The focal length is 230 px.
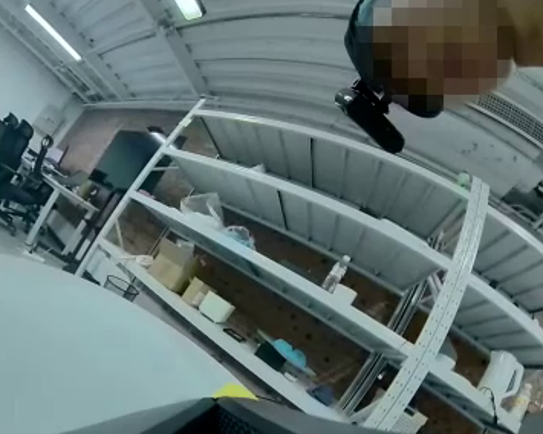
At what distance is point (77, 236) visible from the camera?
2.01 metres

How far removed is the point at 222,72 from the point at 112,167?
1631mm

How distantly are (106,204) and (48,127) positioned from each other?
355.2 centimetres

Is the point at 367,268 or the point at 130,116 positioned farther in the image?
the point at 130,116

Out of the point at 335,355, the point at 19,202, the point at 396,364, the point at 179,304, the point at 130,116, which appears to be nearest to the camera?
the point at 179,304

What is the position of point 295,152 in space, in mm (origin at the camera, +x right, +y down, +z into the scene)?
(168, -434, 1618)

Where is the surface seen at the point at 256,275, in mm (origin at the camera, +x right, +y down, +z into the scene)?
(-95, 397, 1546)

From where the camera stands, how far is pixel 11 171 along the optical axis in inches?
53.28

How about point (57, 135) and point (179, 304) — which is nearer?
point (179, 304)

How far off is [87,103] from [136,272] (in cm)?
478.8

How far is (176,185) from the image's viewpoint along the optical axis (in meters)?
2.24

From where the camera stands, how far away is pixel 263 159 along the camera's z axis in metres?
1.90

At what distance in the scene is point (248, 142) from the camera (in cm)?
179.9

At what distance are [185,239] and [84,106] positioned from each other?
14.752 ft

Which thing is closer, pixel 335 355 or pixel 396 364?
pixel 396 364

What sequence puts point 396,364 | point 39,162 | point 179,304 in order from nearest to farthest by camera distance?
point 179,304
point 396,364
point 39,162

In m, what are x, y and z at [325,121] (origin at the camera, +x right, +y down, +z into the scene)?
(0.479, -0.834, 2.097)

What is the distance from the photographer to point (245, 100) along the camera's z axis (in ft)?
9.24

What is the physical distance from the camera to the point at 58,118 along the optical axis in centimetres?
349.2

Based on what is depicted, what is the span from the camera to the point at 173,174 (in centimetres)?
230.8

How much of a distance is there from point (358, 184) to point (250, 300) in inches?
41.68

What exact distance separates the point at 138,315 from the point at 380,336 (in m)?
0.88

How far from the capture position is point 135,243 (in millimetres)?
1959
